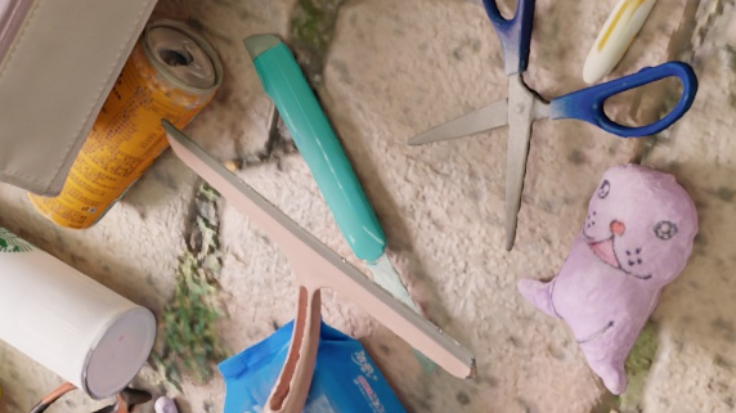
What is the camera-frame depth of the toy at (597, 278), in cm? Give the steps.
Opposite edges: (688, 193), (575, 339)
True span across the line of sight ~ 9.2 cm
Apparent span = sqrt((688 - 575)**2 + (339 - 193)**2) = 185 px
Focal length ~ 1180 px
Distance = focal length * true span / apparent span = 1180 * 9.2 / 185 = 58.7 cm
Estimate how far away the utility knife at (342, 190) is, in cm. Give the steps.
Opposite edges: (259, 34), (406, 305)
True span across the line of sight ~ 17.7 cm
Apparent span = sqrt((406 - 259)**2 + (305 - 34)**2) = 308 px
Distance = focal length * true span / apparent span = 1180 * 17.7 / 308 = 67.8 cm
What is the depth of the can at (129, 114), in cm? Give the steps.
Opposite edges: (199, 33), (65, 227)
True span across the line of sight ~ 14.4 cm
Apparent span = sqrt((199 - 65)**2 + (227 - 33)**2) = 236 px
Distance = focal length * true span / apparent span = 1180 * 14.4 / 236 = 72.0 cm
